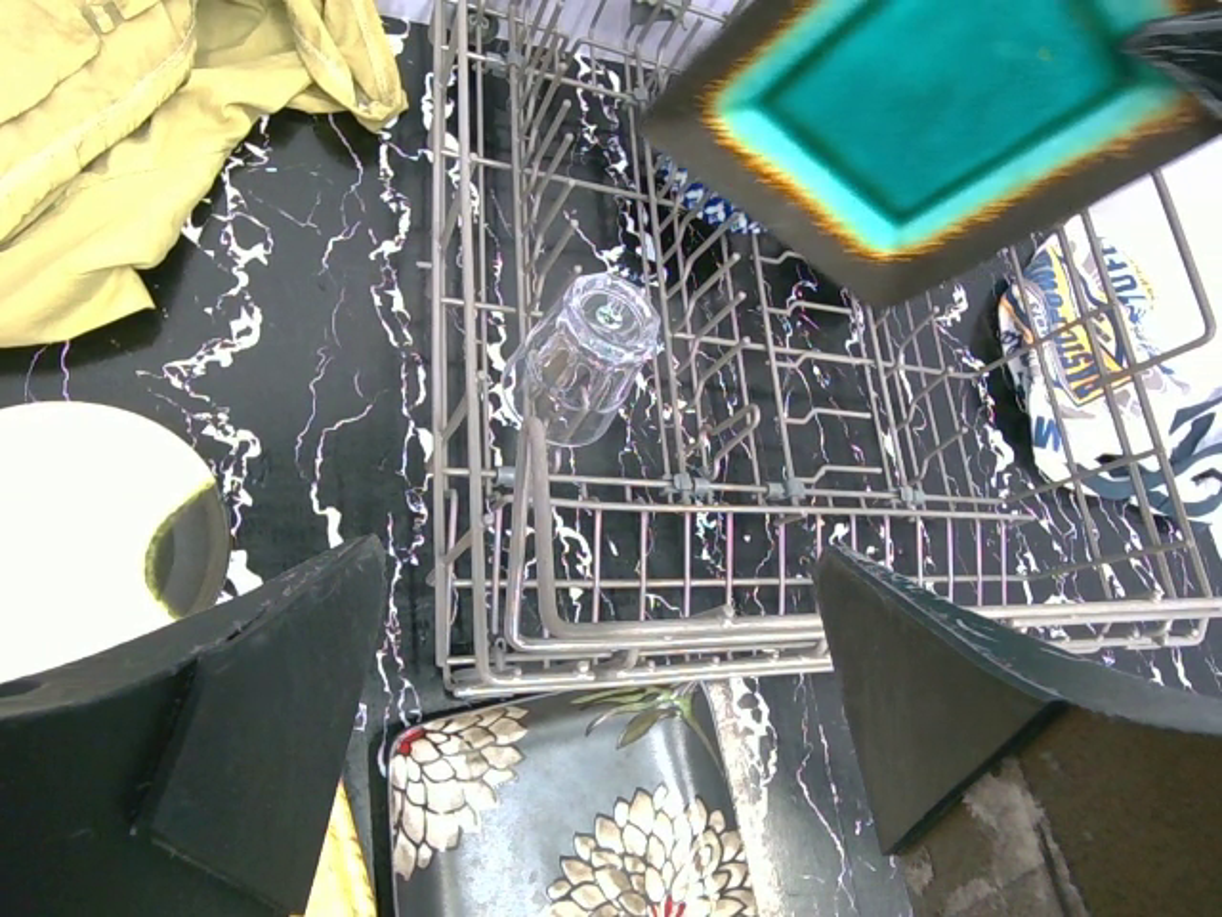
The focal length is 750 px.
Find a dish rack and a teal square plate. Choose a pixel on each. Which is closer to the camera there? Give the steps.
Dish rack: at (766, 457), depth ≈ 55.1 cm
Teal square plate: at (898, 134), depth ≈ 36.2 cm
Depths: 36.2 < 55.1
Closer: teal square plate
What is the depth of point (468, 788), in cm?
39.5
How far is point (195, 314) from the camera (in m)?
0.429
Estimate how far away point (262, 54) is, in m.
0.485
